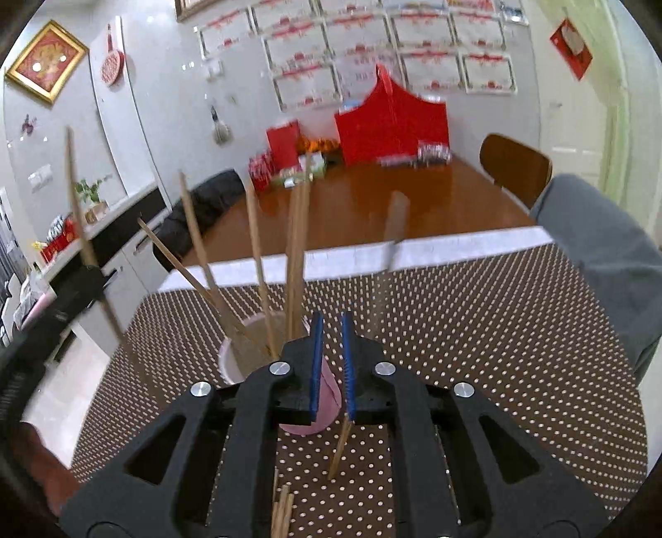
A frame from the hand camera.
Estimate depth: the spot at (370, 369). Round it. Use a full sentence.
The spot at (370, 369) is at a depth of 8 centimeters.
Let me know the depth of the dotted worktop cloth seen at (496, 331). Round it. Use a full sentence.
From where the picture was taken, the dotted worktop cloth seen at (496, 331) is about 25 centimeters away.
What's the camera's distance to the spot at (435, 315)? Round it. Use a full sentence.
The picture puts the spot at (435, 315) at a depth of 30 centimeters.
